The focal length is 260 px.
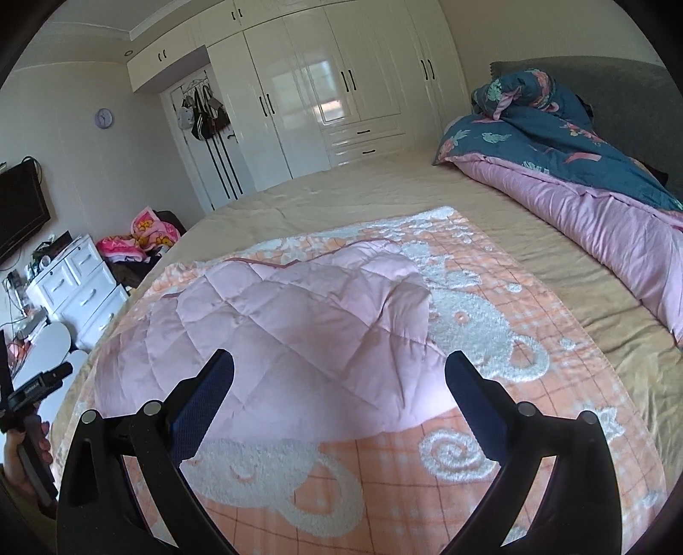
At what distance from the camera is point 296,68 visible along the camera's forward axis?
181.8 cm

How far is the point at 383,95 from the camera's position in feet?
6.582

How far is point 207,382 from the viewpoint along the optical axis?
0.083m

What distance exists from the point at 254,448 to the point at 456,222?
1.947 feet

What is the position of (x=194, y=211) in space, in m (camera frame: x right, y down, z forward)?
(-1.880, -0.884, 2.937)

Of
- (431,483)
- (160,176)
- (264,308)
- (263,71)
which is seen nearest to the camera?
(431,483)

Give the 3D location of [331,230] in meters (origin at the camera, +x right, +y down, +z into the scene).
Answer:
(-0.024, -0.138, 0.714)

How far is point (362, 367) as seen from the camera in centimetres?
23.4

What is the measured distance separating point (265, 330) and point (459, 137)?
1.004 meters

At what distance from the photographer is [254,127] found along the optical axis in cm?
214.3

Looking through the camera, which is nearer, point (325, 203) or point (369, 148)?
point (325, 203)

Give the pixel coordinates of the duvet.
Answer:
(598,204)

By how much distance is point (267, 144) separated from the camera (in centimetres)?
225.2

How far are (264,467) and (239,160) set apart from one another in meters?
3.217

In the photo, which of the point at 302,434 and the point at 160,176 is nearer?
the point at 302,434

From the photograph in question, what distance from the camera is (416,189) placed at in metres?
0.851

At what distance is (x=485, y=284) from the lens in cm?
37.7

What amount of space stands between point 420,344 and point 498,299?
8.10 inches
